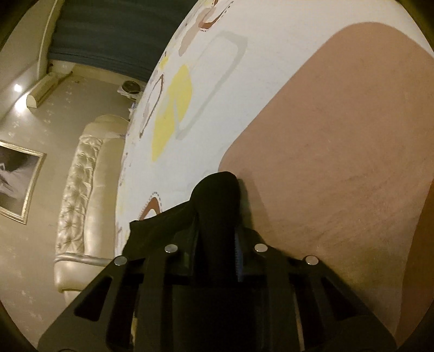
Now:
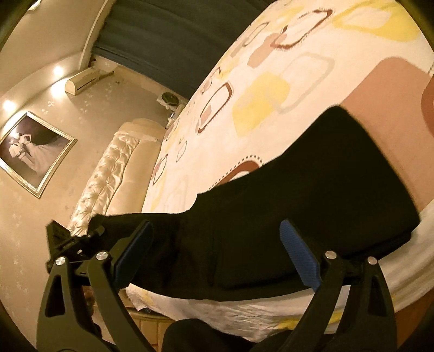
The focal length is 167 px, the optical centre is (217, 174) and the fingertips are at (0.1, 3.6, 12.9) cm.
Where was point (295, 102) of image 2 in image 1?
[190, 123]
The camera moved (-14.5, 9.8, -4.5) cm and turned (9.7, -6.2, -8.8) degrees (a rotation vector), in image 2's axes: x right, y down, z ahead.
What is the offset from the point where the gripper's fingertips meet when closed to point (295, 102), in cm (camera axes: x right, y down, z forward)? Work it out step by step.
Same point in image 1: (190, 123)
Lens distortion: too large to triangulate
Depth ≈ 25.8 cm
Right of the camera ≈ 14.2 cm
Down from the camera ≈ -13.1 cm
Offset = (right, down, depth) − fingertips = (14.2, -13.1, 25.8) − (0.1, 3.6, 12.9) = (14.1, -16.7, 12.9) cm
Between the fingers? no
